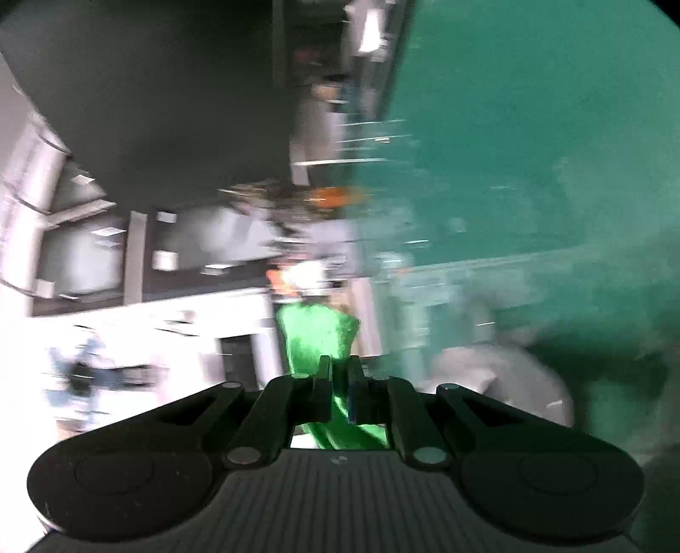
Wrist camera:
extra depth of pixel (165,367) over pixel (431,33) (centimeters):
105.4
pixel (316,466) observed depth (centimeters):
5.2
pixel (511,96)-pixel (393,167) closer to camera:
pixel (511,96)
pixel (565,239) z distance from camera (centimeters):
12.7
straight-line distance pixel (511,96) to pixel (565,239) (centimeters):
8.7
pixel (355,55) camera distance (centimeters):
32.1
